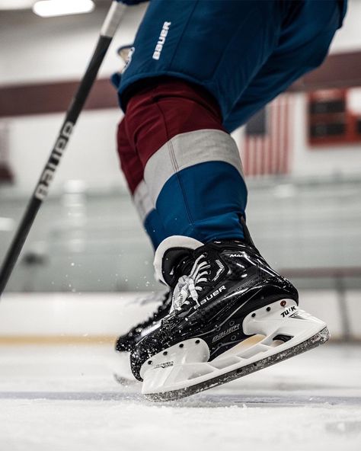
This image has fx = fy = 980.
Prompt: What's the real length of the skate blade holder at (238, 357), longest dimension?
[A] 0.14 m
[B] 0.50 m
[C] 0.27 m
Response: [C] 0.27 m

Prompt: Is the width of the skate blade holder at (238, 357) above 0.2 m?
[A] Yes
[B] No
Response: [B] No

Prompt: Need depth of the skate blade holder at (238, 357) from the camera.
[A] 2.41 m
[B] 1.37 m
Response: [B] 1.37 m

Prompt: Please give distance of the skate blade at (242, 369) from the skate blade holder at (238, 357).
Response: 0.02 m

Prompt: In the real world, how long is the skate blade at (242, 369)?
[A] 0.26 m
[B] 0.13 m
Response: [A] 0.26 m

